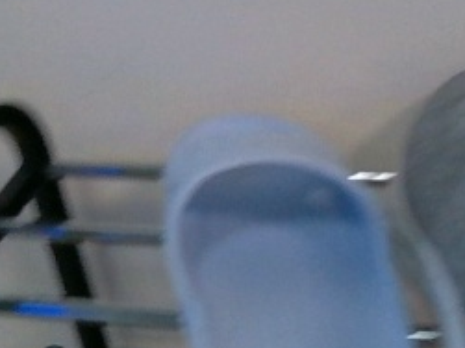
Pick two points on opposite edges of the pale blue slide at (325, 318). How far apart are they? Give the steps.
Real span: about 8.2 cm
Endpoints: (192, 342), (400, 306)
Span in pixels = sqrt((400 - 192)^2 + (342 - 306)^2) = 211 px
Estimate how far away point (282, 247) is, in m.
0.349
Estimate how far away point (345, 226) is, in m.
0.348
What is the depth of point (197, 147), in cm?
36.0
